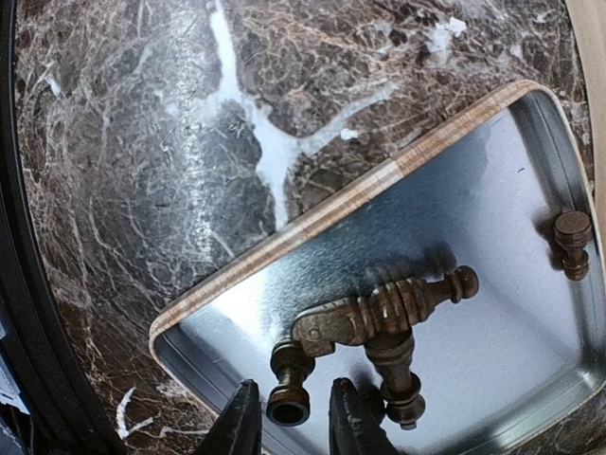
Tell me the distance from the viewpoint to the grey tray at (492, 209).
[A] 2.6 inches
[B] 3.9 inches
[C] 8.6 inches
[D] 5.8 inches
[B]
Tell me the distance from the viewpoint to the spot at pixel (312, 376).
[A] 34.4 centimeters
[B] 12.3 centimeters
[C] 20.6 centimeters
[B]
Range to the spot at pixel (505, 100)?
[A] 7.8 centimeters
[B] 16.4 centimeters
[A]
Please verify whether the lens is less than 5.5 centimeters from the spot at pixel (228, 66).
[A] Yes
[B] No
[B]
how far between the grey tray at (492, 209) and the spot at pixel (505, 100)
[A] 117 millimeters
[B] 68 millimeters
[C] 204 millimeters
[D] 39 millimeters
[D]
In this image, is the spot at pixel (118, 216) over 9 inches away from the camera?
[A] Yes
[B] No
[B]
